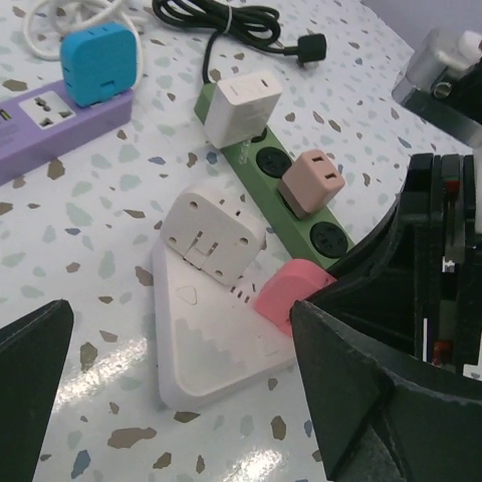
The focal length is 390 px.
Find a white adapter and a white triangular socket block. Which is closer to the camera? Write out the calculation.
White adapter: pixel (243, 102), depth ≈ 31.6 cm
White triangular socket block: pixel (219, 346), depth ≈ 25.5 cm
Depths: 25.5 < 31.6
Answer: white triangular socket block
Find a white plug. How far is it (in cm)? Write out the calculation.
Location: (210, 228)
Opposite edges: (173, 205), (254, 258)
Size in pixels = √((254 - 173)² + (258 - 205)²) = 97 px
Actual size ≈ 6.3 cm
Distance from the camera = focal length × actual size / size in pixels = 390 × 6.3 / 97 = 25.3 cm
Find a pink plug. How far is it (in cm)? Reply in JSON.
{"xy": [299, 278], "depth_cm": 24.3}
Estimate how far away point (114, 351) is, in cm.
27.6
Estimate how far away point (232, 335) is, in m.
0.264
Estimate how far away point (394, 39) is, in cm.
63.4
